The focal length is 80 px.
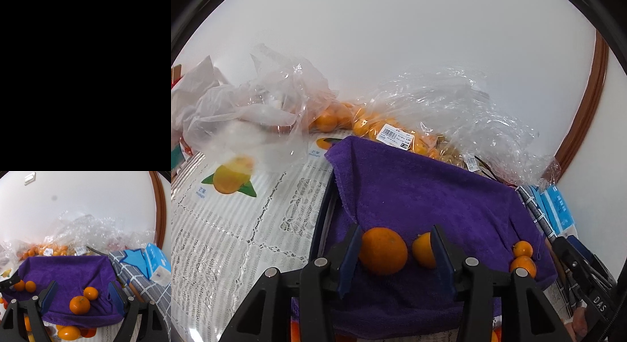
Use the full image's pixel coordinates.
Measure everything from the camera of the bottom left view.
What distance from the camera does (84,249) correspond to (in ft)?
1.086

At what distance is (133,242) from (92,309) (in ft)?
1.195

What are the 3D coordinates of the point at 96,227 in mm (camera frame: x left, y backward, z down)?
(-52, -371, -143)

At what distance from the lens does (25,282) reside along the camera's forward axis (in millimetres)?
206

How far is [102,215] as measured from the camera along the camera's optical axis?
14.42 inches

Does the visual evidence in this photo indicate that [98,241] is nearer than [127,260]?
No

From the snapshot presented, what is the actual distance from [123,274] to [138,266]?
6.3cm

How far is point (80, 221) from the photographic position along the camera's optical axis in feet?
1.231

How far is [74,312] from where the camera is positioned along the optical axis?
12.6cm

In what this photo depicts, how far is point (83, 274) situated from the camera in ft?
0.790

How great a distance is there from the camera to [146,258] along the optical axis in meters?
0.238

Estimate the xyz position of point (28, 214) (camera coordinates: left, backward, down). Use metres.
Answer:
(0.349, -0.355, -0.269)

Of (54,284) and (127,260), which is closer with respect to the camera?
(54,284)

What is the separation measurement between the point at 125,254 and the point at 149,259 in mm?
88

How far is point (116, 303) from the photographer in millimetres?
75

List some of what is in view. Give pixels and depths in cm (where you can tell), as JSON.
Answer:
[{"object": "purple towel", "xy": [68, 273], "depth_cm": 25.0}, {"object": "grey checked cloth", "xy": [147, 282], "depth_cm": 14.6}, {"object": "blue tissue pack", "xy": [158, 261]}]

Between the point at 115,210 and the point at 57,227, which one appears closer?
the point at 115,210

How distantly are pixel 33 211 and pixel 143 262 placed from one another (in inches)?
23.47
